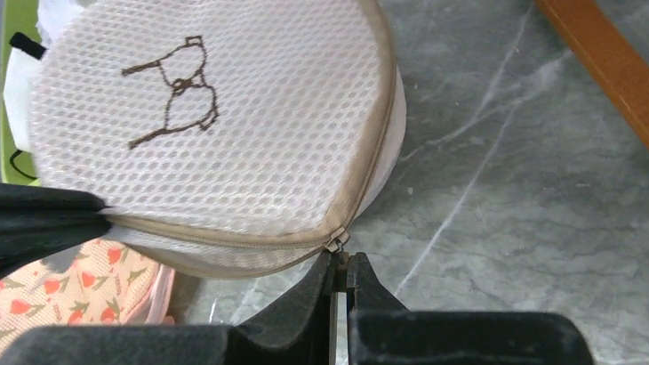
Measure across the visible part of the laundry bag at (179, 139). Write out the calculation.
Actual size ≈ 14.8 cm
Endpoints: (29, 139), (401, 139)
Size in pixels = 401 - 29 = 372 px
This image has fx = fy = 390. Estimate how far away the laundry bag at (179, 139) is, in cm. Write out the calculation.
Distance = focal length · actual size / size in pixels = 390 · 14.8 / 372 = 15.5 cm
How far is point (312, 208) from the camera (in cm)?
13.5
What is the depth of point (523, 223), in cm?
22.6
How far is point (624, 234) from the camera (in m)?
0.200
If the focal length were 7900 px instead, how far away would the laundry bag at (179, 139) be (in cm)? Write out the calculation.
Distance = focal length · actual size / size in pixels = 7900 · 14.8 / 372 = 314.3 cm
